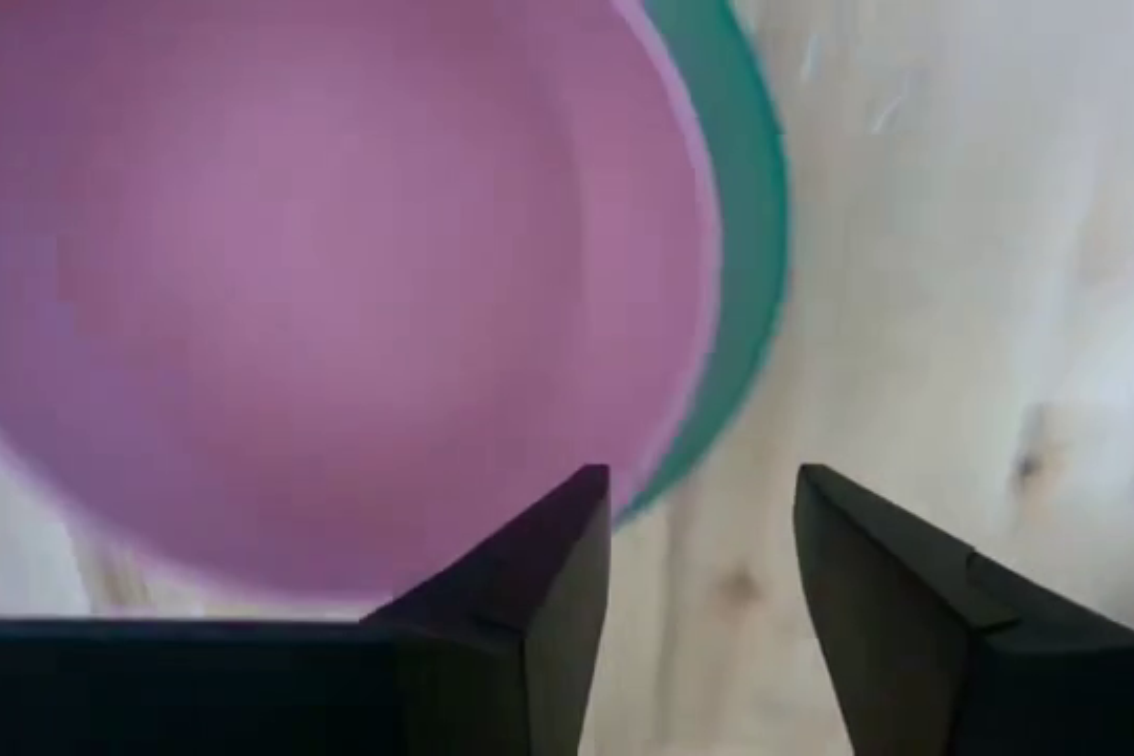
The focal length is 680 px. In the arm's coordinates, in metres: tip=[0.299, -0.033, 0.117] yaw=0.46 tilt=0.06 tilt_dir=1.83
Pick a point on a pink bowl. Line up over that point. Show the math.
Pink bowl: at (337, 276)
Where the gripper would land: (660, 333)
Offset right in the picture ≈ -0.103 m
Offset up in the picture ≈ 0.022 m
Picture right, in the arm's axes = (cos(yaw), sin(yaw)) = (cos(0.46), sin(0.46)) = (0.896, 0.444)
Picture up, in the arm's axes = (-sin(yaw), cos(yaw)) = (-0.444, 0.896)
Move = offset right · picture right + offset up · picture up = -0.103 · (0.896, 0.444) + 0.022 · (-0.444, 0.896) = (-0.102, -0.026) m
Target = tip + move = (0.299, -0.033) + (-0.102, -0.026) = (0.197, -0.059) m
Distance to move = √((-0.102)² + (-0.026)²) = 0.105 m
Lined up to begin with (within 0.02 m)? 0.105 ≥ 0.02, so no
